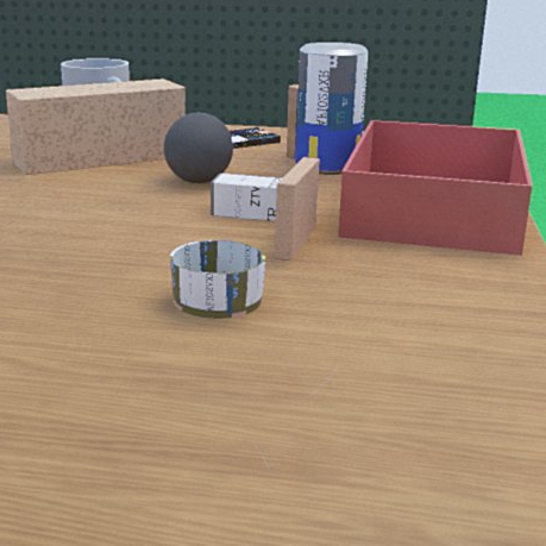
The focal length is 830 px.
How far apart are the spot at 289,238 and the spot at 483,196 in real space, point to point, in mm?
148

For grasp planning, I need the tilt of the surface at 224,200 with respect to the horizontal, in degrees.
90

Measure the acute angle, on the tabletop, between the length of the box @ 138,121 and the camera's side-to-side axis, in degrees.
29

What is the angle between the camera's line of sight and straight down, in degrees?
68

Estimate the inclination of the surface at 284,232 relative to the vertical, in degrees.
0

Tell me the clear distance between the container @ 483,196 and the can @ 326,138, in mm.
11

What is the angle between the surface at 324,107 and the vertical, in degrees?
0

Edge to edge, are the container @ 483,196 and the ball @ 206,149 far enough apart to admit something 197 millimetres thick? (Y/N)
N

